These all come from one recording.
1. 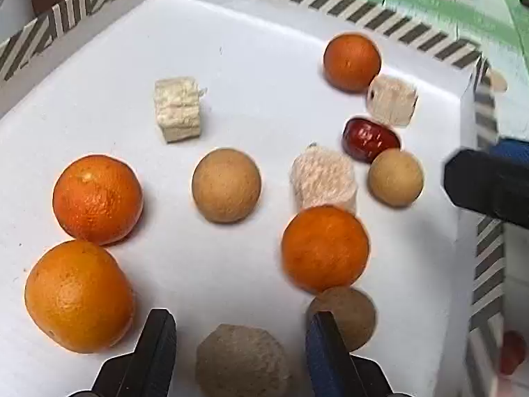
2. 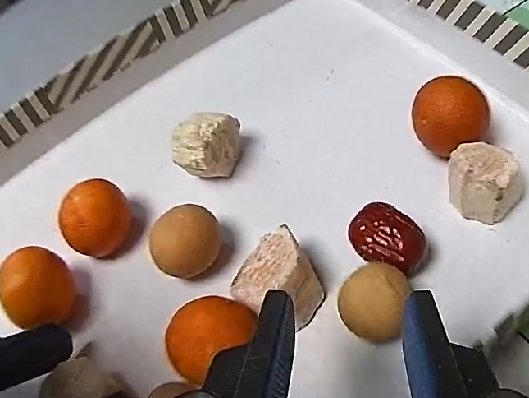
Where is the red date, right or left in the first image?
right

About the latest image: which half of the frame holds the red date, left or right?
right

